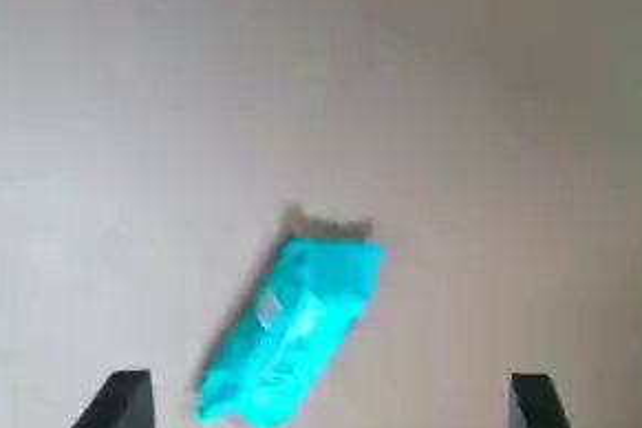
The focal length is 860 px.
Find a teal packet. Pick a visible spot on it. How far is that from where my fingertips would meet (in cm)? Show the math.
Where the fingertips would meet: pixel (335, 400), depth ≈ 15.6 cm
Teal packet: pixel (274, 356), depth ≈ 43.8 cm
Forward = object depth − fingertip depth = 43.8 − 15.6 = 28.2 cm
Right of the fingertips ≈ -4.7 cm
Down from the fingertips ≈ 7.7 cm
Straight-line distance = √(forward² + right² + down²) = √(28.2² + (-4.7)² + 7.7²) = 29.6 cm
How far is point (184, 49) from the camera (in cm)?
37.7
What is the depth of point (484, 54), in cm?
44.5
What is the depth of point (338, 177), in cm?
44.5
